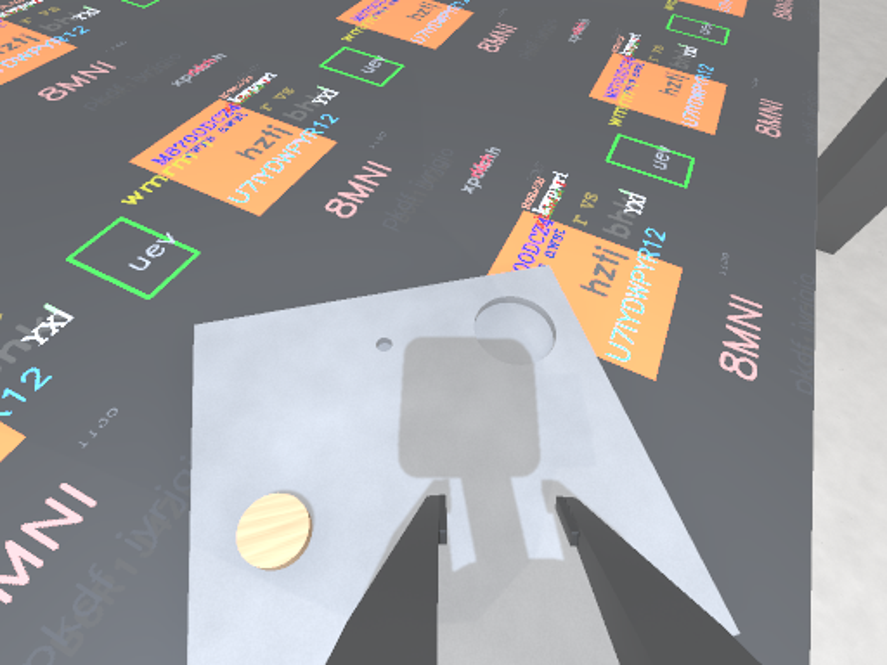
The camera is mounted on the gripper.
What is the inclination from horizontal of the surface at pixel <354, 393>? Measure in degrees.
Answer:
0
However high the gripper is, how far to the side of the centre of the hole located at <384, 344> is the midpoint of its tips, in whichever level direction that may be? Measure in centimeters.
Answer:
9
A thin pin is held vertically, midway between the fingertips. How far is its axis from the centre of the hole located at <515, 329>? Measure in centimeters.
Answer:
9
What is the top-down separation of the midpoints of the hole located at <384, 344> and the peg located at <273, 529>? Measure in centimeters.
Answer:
9
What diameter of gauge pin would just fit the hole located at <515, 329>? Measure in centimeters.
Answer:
4
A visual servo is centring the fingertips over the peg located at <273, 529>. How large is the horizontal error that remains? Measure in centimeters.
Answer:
7
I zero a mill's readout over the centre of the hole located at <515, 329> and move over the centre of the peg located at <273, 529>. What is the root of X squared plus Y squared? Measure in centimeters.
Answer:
13
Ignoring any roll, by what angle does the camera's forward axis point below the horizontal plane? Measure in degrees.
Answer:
56
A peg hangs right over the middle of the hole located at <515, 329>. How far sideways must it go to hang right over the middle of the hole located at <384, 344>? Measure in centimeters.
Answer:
6
